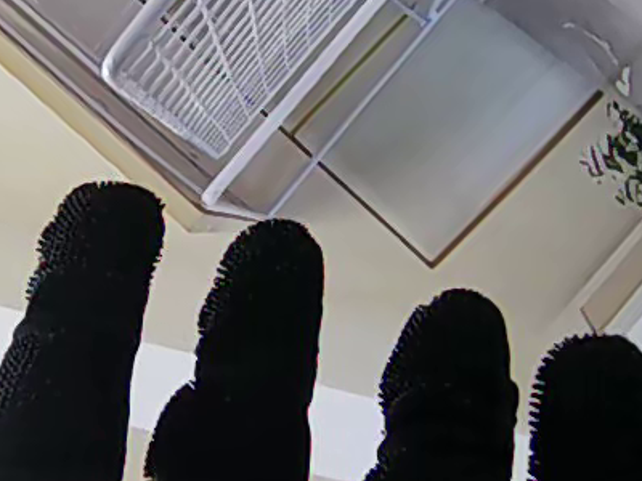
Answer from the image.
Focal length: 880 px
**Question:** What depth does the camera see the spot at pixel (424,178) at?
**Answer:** The depth is 52.6 centimetres.

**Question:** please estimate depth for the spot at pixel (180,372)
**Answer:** It's 51.6 centimetres away.

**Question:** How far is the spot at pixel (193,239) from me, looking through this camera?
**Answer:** About 52.9 centimetres from the camera.

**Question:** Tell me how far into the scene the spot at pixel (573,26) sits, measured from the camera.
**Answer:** 46.1 centimetres.

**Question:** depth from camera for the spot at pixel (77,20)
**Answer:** Around 53.6 centimetres.

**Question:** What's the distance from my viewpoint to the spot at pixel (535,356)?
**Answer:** 52.5 centimetres or so.

